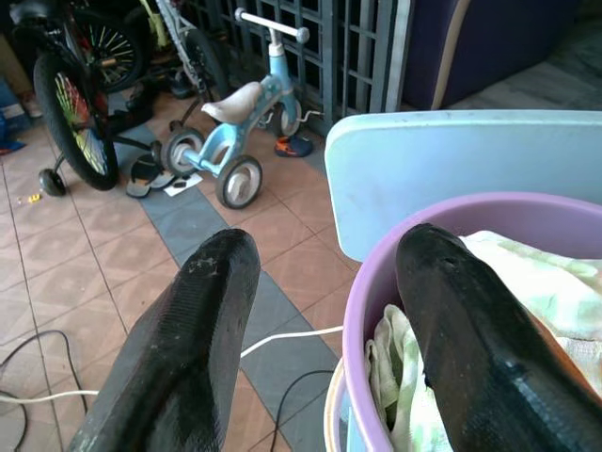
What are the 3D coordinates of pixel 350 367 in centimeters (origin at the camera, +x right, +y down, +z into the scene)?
(3.0, 9.6, 26.0)

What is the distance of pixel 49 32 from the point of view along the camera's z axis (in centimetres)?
120.9

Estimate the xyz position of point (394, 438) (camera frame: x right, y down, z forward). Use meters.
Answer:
(0.055, 0.133, 0.239)

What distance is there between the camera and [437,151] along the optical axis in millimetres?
380

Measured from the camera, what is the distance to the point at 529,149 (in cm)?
37.1

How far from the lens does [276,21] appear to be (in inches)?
54.48

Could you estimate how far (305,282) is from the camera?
3.375 feet

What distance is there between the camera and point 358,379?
0.255 metres

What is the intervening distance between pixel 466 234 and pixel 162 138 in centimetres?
139.8

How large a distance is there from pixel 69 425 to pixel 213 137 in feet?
2.849

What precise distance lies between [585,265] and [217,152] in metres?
1.129

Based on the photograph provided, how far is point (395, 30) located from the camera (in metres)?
1.156

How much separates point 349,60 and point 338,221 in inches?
37.45

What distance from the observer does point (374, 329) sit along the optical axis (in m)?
0.313

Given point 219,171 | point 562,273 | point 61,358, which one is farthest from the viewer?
point 219,171

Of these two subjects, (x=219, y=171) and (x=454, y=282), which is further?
(x=219, y=171)

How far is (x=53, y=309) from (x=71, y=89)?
69.2 centimetres

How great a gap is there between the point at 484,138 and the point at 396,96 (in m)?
1.007

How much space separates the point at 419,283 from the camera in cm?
8.7

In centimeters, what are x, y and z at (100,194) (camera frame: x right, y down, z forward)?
(-71.3, -11.2, 131.1)

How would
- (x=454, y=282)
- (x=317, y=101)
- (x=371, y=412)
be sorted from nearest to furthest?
(x=454, y=282) → (x=371, y=412) → (x=317, y=101)

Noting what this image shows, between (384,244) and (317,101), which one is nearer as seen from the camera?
(384,244)

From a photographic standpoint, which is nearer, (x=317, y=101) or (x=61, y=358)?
(x=61, y=358)
